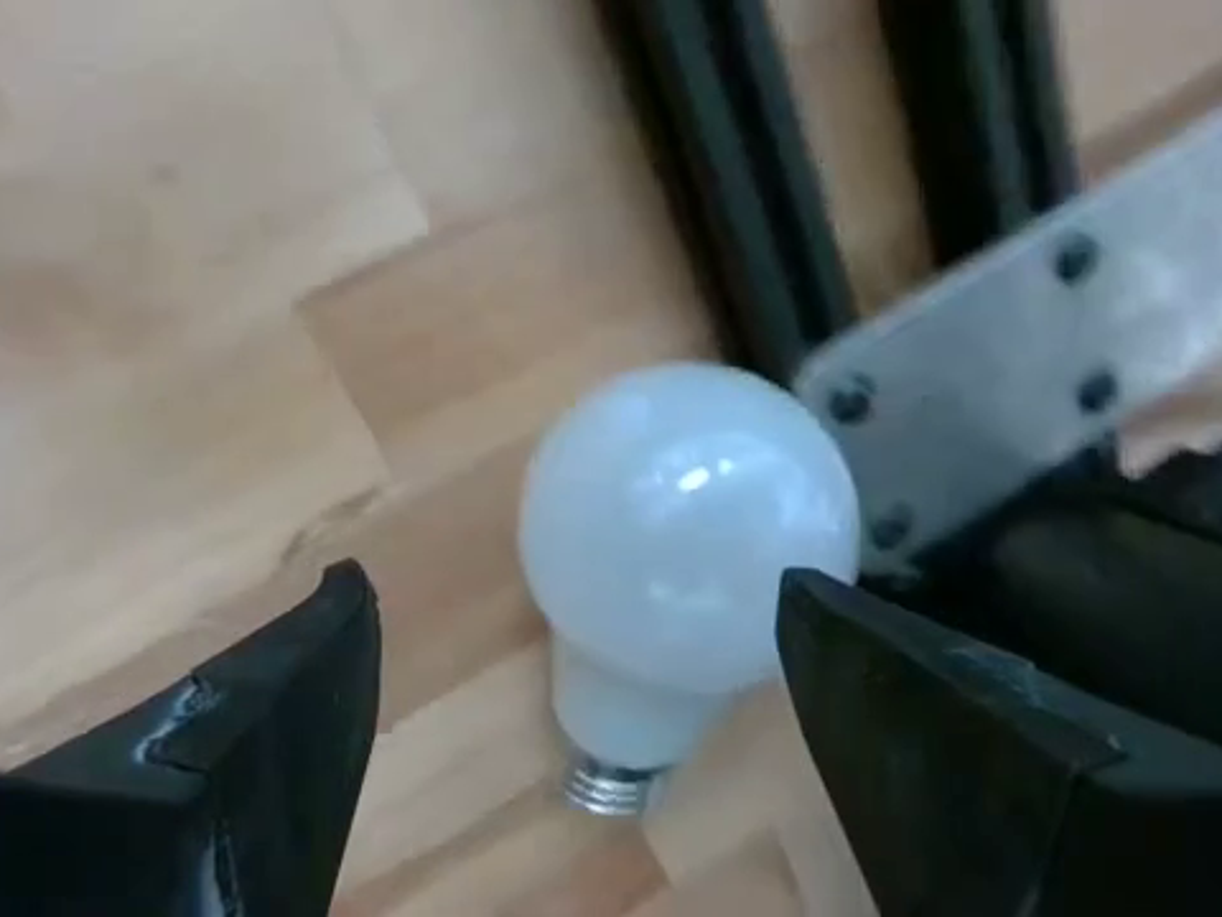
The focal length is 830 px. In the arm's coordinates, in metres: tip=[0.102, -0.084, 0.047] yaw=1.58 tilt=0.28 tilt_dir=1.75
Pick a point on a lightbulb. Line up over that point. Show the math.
Lightbulb: at (688, 495)
Spot straight below the gripper: (461, 449)
Gap right in the picture: about 0.028 m
Gap up in the picture: about 0.004 m
Picture right, in the arm's axes = (cos(yaw), sin(yaw)) = (cos(1.58), sin(1.58)) = (-0.009, 1.000)
Picture up, in the arm's axes = (-sin(yaw), cos(yaw)) = (-1.000, -0.009)
Move = gap right * picture right + gap up * picture up = 0.028 * (-0.009, 1.000) + 0.004 * (-1.000, -0.009) = (-0.004, 0.028) m
Goal = tip + move = (0.102, -0.084) + (-0.004, 0.028) = (0.098, -0.056) m
Length of the move = sqrt((-0.004)^2 + 0.028^2) = 0.028 m
Lined up before the move (within 0.02 m)? 0.028 >= 0.02, so no
